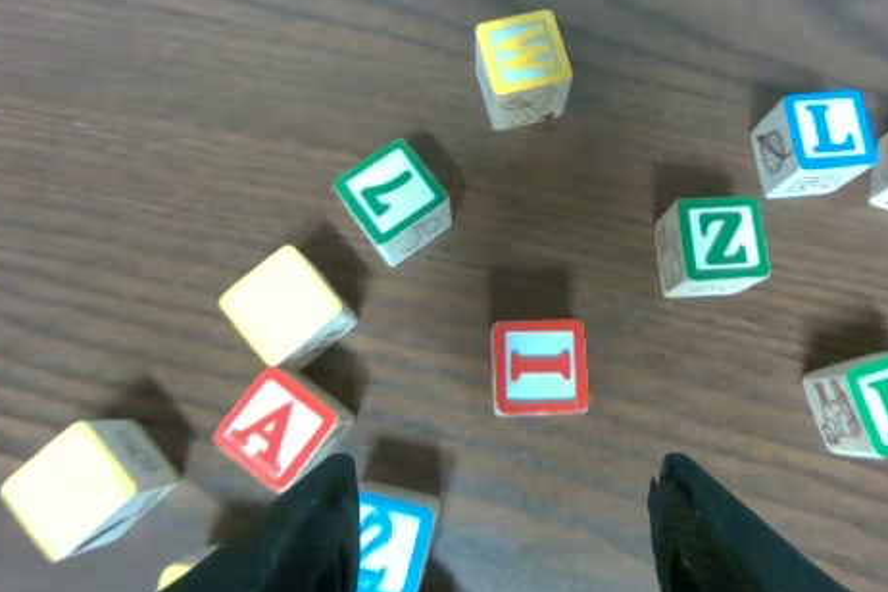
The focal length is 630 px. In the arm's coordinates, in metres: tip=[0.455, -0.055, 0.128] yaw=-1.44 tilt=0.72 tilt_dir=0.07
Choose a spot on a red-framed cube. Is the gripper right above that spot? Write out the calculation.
Red-framed cube: at (541, 373)
Going straight down, the gripper lands at: (477, 459)
Gap right in the picture ≈ 0.019 m
Gap up in the picture ≈ 0.029 m
Picture right, in the arm's axes = (cos(yaw), sin(yaw)) = (cos(-1.44), sin(-1.44)) = (0.130, -0.991)
Picture up, in the arm's axes = (-sin(yaw), cos(yaw)) = (0.991, 0.130)
Move = gap right × picture right + gap up × picture up = 0.019 × (0.130, -0.991) + 0.029 × (0.991, 0.130) = (0.031, -0.015) m
Target = tip + move = (0.455, -0.055) + (0.031, -0.015) = (0.486, -0.070) m
Distance to move = √(0.031² + (-0.015)²) = 0.034 m
Lined up (within 0.02 m)? 0.034 ≥ 0.02, so no
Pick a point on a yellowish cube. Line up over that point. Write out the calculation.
Yellowish cube: at (523, 68)
Going straight down, the gripper lands at: (477, 459)
Gap right in the picture ≈ 0.013 m
Gap up in the picture ≈ 0.138 m
Picture right, in the arm's axes = (cos(yaw), sin(yaw)) = (cos(-1.44), sin(-1.44)) = (0.130, -0.991)
Picture up, in the arm's axes = (-sin(yaw), cos(yaw)) = (0.991, 0.130)
Move = gap right × picture right + gap up × picture up = 0.013 × (0.130, -0.991) + 0.138 × (0.991, 0.130) = (0.138, 0.005) m
Target = tip + move = (0.455, -0.055) + (0.138, 0.005) = (0.593, -0.050) m
Distance to move = √(0.138² + 0.005²) = 0.138 m
Lined up before the move (within 0.02 m)? 0.138 ≥ 0.02, so no
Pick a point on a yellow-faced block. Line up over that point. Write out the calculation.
Yellow-faced block: at (79, 493)
Going straight down, the gripper lands at: (477, 459)
Gap right in the picture ≈ -0.123 m
Gap up in the picture ≈ -0.010 m
Picture right, in the arm's axes = (cos(yaw), sin(yaw)) = (cos(-1.44), sin(-1.44)) = (0.130, -0.991)
Picture up, in the arm's axes = (-sin(yaw), cos(yaw)) = (0.991, 0.130)
Move = gap right × picture right + gap up × picture up = -0.123 × (0.130, -0.991) + (-0.010) × (0.991, 0.130) = (-0.026, 0.121) m
Target = tip + move = (0.455, -0.055) + (-0.026, 0.121) = (0.429, 0.066) m
Distance to move = √((-0.026)² + 0.121²) = 0.124 m
Lined up before the move (within 0.02 m)? 0.124 ≥ 0.02, so no
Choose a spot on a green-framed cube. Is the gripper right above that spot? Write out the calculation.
Green-framed cube: at (391, 193)
Going straight down, the gripper lands at: (477, 459)
Gap right in the picture ≈ -0.033 m
Gap up in the picture ≈ 0.089 m
Picture right, in the arm's axes = (cos(yaw), sin(yaw)) = (cos(-1.44), sin(-1.44)) = (0.130, -0.991)
Picture up, in the arm's axes = (-sin(yaw), cos(yaw)) = (0.991, 0.130)
Move = gap right × picture right + gap up × picture up = -0.033 × (0.130, -0.991) + 0.089 × (0.991, 0.130) = (0.084, 0.044) m
Target = tip + move = (0.455, -0.055) + (0.084, 0.044) = (0.539, -0.011) m
Distance to move = √(0.084² + 0.044²) = 0.095 m
Lined up (within 0.02 m)? 0.095 ≥ 0.02, so no
